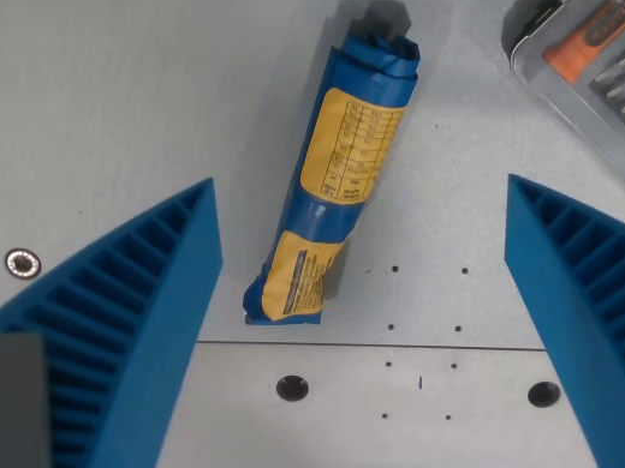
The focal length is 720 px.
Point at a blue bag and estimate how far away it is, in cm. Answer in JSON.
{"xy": [337, 174], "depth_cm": 31.3}
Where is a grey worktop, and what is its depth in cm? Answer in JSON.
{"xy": [136, 48], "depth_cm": 32.1}
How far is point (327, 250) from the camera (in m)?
0.332
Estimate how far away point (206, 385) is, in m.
0.406
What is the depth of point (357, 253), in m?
0.370
